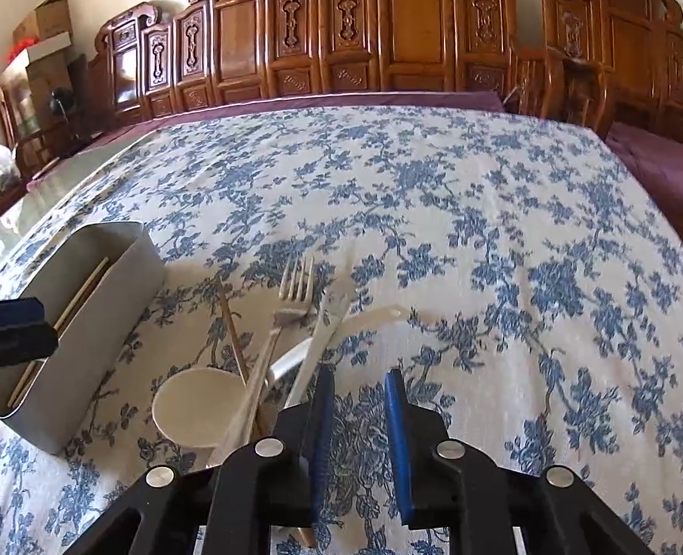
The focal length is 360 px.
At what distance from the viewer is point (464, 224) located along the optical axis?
1.029ft

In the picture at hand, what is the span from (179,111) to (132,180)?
3.779 feet

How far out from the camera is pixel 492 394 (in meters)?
0.189

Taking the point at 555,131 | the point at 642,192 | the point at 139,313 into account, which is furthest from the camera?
the point at 555,131

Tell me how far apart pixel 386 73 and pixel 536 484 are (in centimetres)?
132.2

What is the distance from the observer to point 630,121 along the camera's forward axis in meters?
0.890

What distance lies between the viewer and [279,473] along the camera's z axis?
0.072m

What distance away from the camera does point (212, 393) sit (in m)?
0.192

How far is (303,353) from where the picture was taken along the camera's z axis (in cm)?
20.2

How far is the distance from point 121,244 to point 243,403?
0.767 ft

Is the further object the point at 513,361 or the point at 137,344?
the point at 137,344

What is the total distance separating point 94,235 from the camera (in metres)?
0.311

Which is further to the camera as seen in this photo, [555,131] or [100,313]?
[555,131]

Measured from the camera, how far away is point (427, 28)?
3.279 ft

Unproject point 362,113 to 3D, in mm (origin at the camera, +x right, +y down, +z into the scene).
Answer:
(35, -296, 595)

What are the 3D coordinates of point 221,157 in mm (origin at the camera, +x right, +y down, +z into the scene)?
(-187, -187, 513)

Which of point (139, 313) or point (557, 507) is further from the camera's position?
point (139, 313)

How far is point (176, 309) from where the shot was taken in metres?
0.273

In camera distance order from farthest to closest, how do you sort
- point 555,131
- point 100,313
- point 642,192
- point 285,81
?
point 285,81 → point 555,131 → point 642,192 → point 100,313

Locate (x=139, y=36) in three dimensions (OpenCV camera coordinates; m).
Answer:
(-1.021, -1.210, 1.259)

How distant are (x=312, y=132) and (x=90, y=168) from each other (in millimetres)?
565

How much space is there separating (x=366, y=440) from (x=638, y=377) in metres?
0.190

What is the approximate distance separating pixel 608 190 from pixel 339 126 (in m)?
0.416
